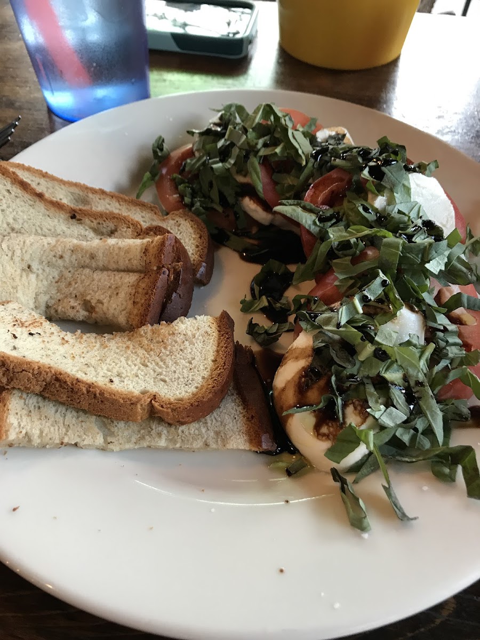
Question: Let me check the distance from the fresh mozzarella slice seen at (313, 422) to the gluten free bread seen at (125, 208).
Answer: I get 16.3 centimeters.

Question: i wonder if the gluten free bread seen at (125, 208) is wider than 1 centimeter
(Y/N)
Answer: Y

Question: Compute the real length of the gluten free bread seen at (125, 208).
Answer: 12.1 centimeters, roughly.

